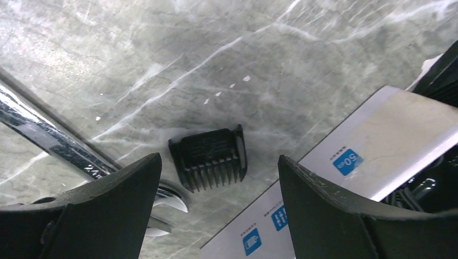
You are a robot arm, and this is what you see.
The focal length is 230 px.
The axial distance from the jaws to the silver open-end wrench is 0.6 centimetres.
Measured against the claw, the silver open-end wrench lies left.
